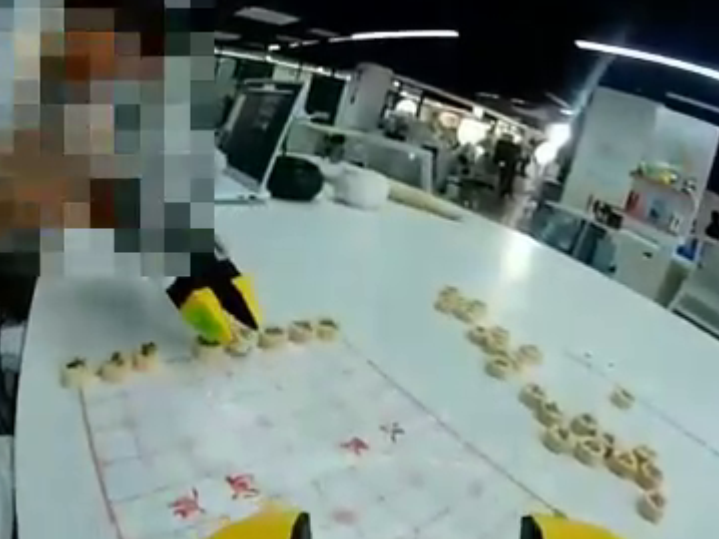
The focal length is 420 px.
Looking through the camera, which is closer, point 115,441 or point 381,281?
point 115,441

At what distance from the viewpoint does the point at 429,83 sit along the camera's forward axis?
16.439 ft

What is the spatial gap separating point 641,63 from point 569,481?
5.230 metres

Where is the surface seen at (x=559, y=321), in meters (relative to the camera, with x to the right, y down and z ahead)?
(0.303, 0.075, 0.588)

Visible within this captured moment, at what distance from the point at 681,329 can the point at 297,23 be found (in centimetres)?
563.6

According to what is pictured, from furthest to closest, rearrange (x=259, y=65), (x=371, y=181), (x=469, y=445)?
1. (x=259, y=65)
2. (x=371, y=181)
3. (x=469, y=445)

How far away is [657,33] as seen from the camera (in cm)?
266.5

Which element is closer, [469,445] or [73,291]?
[469,445]

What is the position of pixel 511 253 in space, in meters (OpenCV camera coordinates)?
(0.350, -0.042, 0.936)

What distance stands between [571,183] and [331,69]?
3.432 meters

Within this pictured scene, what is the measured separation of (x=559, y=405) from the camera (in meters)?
0.368

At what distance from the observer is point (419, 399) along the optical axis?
1.124 ft

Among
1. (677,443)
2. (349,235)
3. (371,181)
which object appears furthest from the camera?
(371,181)

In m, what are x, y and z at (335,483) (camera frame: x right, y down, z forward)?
(-0.018, 0.131, 0.238)

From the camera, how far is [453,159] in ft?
16.665

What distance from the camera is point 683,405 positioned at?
0.408 metres

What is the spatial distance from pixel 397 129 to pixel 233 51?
8.473 ft

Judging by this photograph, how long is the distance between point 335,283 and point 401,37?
5.309 metres

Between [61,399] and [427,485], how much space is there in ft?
0.890

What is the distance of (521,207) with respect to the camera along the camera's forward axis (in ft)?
14.845

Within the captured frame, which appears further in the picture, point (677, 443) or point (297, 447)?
point (677, 443)

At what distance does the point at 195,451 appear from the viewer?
9.34 inches

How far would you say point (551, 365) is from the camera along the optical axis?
44.7 cm
